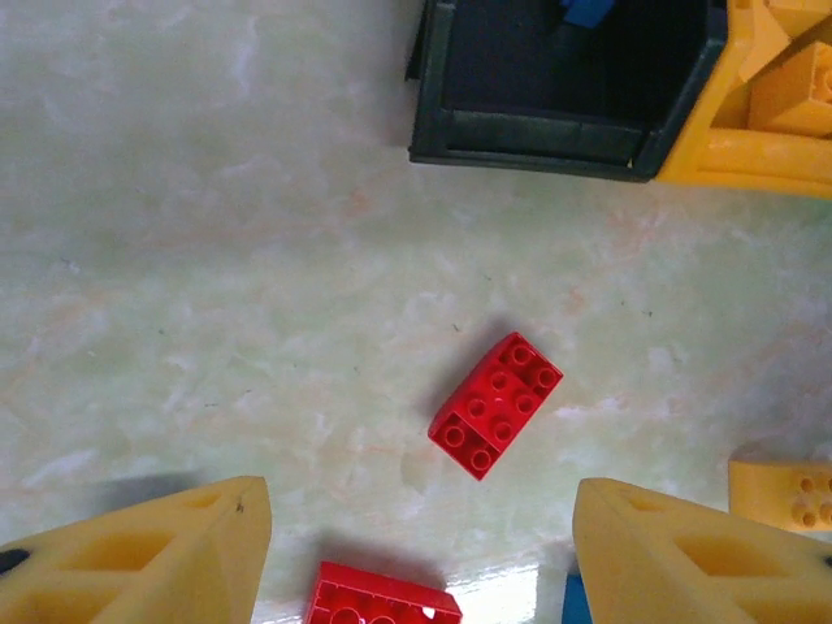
Which side of the orange bin at [723, 148] would you tap to send it toward the middle of the picture, left or right?
right
If air were blown at the orange bin at [723, 148] from the photo's middle outward, which way would the orange bin at [723, 148] be pushed, left or right?
right
